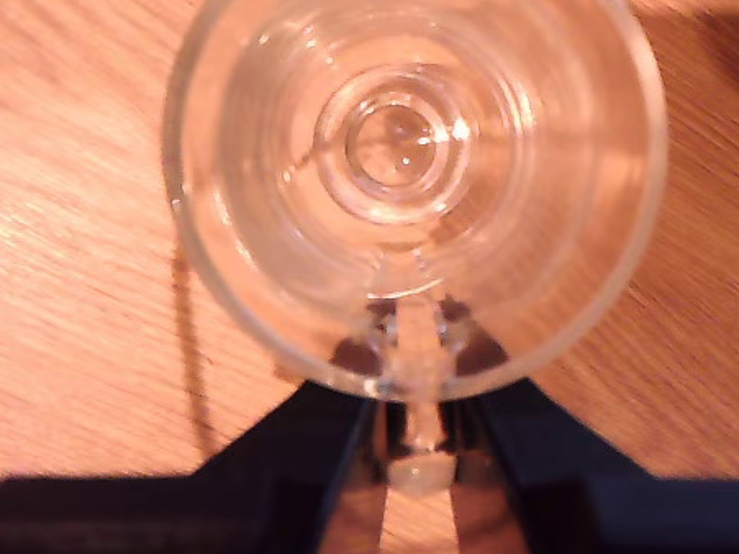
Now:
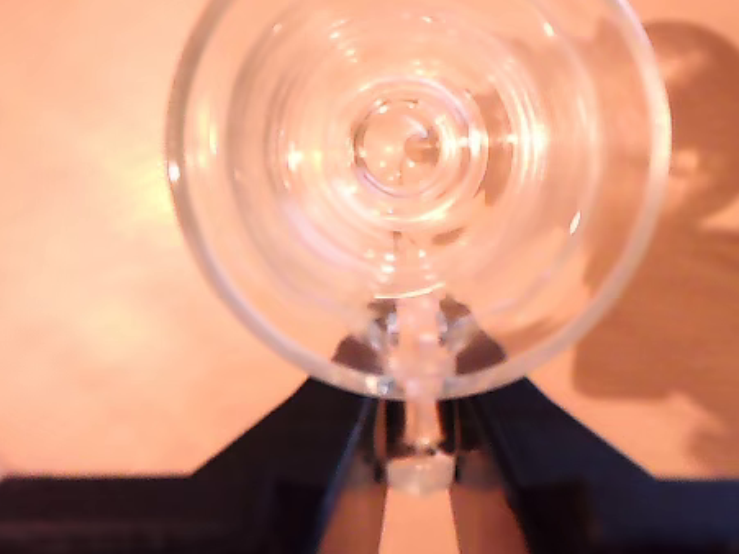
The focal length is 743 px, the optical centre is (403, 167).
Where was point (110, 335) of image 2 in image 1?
out of view
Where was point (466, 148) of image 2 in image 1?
moved
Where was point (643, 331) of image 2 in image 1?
hidden
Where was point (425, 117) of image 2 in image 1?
moved
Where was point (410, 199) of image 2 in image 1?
moved
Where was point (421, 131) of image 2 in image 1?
moved
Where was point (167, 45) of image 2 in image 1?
out of view
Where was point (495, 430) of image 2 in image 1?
on the gripper
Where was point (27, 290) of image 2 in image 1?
out of view
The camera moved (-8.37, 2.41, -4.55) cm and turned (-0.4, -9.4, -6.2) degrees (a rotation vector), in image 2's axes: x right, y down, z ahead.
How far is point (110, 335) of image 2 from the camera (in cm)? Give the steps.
In image 1: out of view, so can't triangulate
Depth ≈ 26.6 cm
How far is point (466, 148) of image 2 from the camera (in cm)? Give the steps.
In image 1: it moved, so can't triangulate
Depth ≈ 14.2 cm
